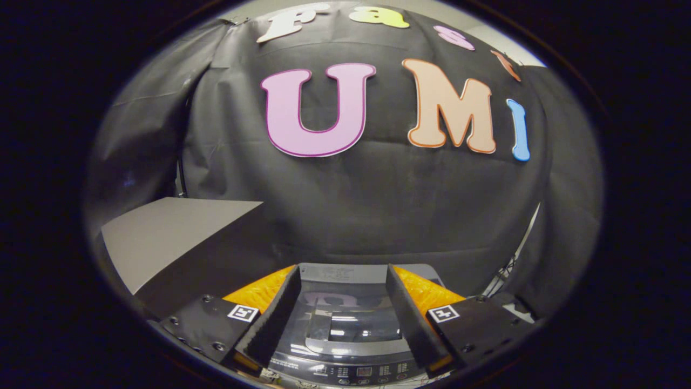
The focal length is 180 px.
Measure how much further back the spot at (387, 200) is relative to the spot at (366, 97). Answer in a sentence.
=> Along the optical axis, the spot at (387, 200) is offset behind the spot at (366, 97) by 2.4 inches.
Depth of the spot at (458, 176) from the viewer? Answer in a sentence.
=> The spot at (458, 176) sits 9.4 inches from the camera.
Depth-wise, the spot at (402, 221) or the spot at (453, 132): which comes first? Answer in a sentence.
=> In the depth comparison of the spot at (402, 221) and the spot at (453, 132), the closer one is the spot at (453, 132).
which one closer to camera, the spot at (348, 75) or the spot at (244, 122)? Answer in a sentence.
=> From the camera's viewpoint, the closer of the spot at (348, 75) and the spot at (244, 122) is the spot at (348, 75).
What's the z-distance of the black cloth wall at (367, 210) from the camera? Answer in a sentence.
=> Judging by eye, the black cloth wall at (367, 210) is 10.3 inches from the camera.
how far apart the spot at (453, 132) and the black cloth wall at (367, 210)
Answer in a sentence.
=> In the real scene, the spot at (453, 132) and the black cloth wall at (367, 210) are separated by 7.4 inches, point to point.
